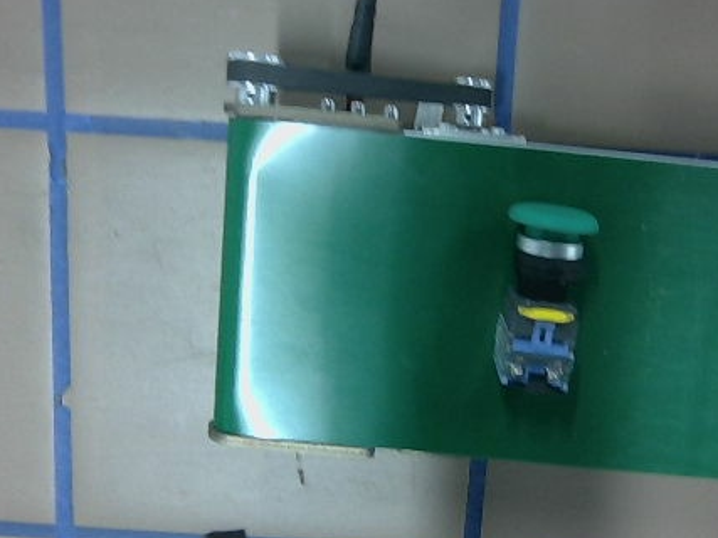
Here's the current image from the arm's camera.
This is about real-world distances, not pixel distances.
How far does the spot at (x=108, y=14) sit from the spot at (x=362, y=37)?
About 0.133 meters apart.

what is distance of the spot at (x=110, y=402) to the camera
It's about 0.456 meters away.

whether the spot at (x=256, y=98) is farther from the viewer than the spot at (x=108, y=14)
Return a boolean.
False

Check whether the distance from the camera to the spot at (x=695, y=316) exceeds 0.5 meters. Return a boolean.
False

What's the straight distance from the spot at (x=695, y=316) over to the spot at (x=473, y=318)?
Approximately 0.104 meters.

